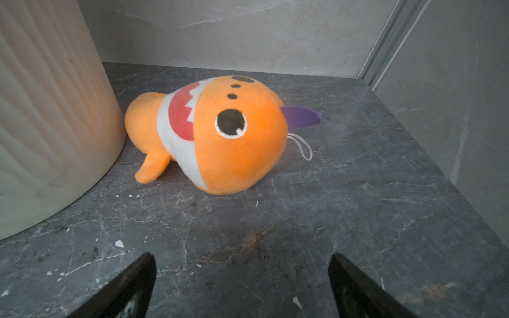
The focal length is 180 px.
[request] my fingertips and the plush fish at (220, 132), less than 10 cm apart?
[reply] yep
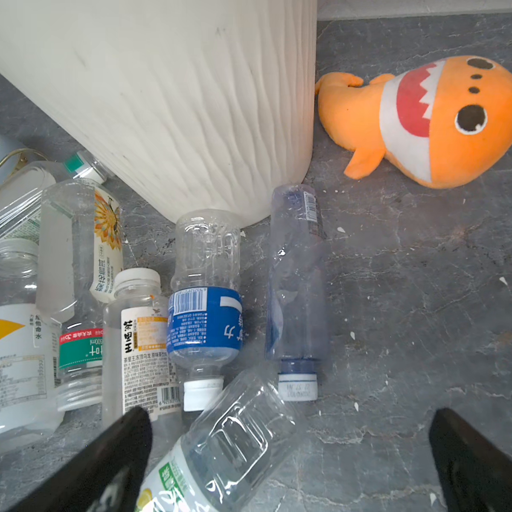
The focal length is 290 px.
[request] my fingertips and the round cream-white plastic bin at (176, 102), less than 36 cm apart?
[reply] yep
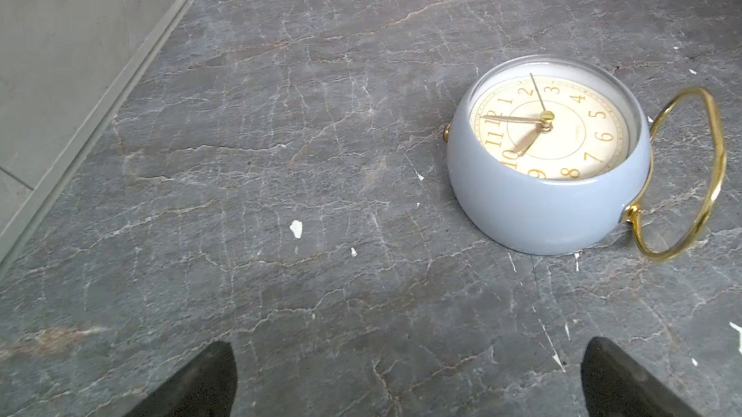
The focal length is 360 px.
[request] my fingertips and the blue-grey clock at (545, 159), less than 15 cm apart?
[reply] yep
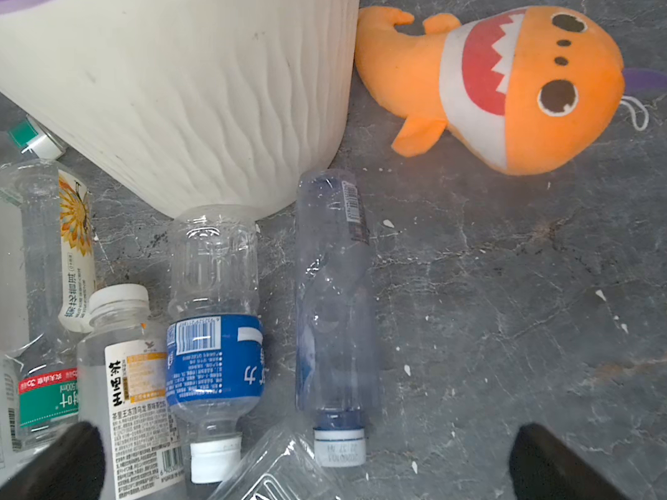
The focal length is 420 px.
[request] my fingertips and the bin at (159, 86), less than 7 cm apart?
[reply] nope
